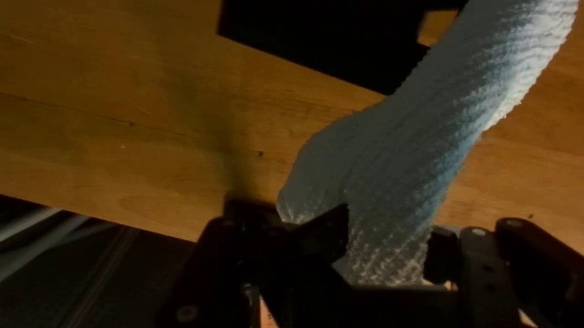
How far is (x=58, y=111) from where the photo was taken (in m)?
0.396

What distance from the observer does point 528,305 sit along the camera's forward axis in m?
0.115

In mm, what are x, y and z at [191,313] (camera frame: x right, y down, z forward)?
(-25, 37, 83)

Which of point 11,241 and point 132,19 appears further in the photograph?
point 11,241

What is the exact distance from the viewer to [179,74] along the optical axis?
1.162ft

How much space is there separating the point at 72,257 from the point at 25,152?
630 millimetres

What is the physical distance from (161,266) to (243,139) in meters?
0.816

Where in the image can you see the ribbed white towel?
(410, 150)

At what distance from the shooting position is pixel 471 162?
34.7cm

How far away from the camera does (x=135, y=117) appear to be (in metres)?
0.384

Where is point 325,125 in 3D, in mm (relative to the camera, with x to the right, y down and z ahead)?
(33, -42, 354)

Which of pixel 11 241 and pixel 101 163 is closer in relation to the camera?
pixel 101 163

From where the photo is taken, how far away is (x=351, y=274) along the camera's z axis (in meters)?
0.138

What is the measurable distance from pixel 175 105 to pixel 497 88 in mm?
326

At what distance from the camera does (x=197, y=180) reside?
1.339ft

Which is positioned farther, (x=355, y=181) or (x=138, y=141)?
(x=138, y=141)

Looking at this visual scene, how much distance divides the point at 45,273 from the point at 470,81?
1094mm

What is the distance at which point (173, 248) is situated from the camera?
1084 millimetres
